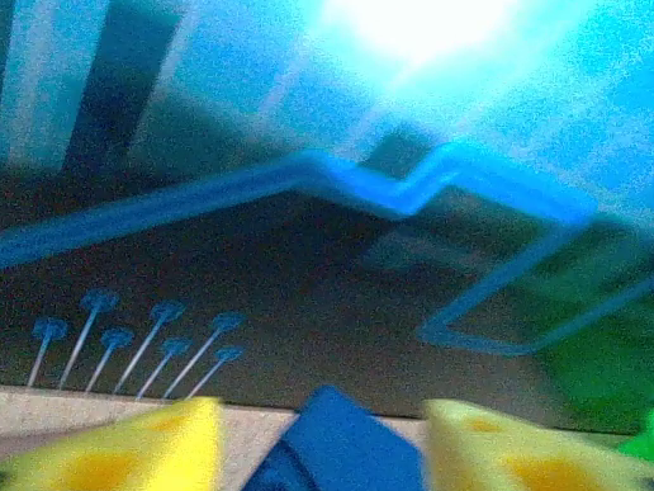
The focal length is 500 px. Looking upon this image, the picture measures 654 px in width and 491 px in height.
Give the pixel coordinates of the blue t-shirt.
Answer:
(333,472)

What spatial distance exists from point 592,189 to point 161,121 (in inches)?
8.18

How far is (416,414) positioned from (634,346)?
0.678 ft

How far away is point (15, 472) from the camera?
6.3cm

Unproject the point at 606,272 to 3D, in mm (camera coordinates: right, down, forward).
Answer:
(181, 17, 322)

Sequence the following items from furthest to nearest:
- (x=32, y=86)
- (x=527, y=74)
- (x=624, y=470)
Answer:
(x=527, y=74)
(x=32, y=86)
(x=624, y=470)

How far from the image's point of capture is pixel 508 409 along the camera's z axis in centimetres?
53.2

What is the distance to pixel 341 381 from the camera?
40.3 cm

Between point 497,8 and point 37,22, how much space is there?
146 mm

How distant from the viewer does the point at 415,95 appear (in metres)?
0.188

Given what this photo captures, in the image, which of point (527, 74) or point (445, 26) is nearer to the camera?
point (445, 26)

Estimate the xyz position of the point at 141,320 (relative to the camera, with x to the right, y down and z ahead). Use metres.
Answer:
(-0.110, 0.044, 0.288)

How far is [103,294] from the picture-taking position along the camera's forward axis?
261 mm

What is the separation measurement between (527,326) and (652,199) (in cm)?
13.8

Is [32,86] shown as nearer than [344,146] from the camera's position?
Yes

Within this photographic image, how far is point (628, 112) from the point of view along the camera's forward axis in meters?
0.210

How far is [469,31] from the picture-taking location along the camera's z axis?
0.555 ft

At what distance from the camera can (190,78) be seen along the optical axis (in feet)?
0.551
